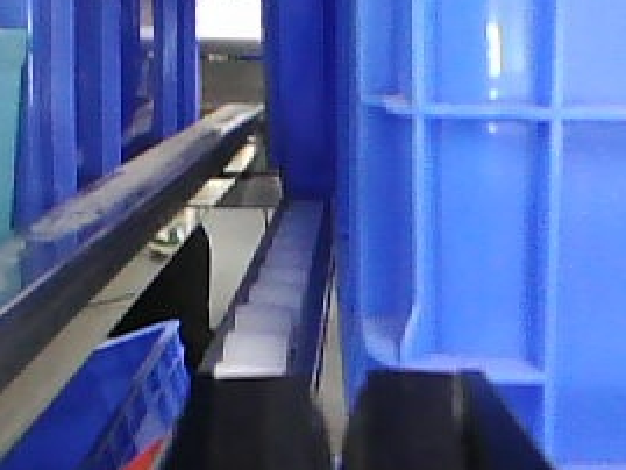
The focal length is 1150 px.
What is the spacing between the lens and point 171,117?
31.81 inches

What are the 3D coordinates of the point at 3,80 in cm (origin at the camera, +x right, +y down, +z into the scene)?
(-14.0, -7.0, 51.8)

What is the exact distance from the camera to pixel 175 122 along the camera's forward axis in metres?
0.832

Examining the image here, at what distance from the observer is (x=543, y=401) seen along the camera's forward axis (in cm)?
27.9

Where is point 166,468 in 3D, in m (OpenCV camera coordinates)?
(-0.012, 0.020, 0.100)

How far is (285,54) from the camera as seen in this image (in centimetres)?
74.1

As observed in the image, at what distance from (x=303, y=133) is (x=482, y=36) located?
19.18 inches

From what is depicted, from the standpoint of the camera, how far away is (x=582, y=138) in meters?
0.265

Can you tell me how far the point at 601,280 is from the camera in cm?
27.4

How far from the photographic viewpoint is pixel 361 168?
289 mm

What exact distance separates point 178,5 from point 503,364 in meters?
0.584

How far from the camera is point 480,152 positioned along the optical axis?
10.58 inches

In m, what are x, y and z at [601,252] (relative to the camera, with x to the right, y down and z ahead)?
(0.068, 0.004, 0.272)

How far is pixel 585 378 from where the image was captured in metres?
0.282

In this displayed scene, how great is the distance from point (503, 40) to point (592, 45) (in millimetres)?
20
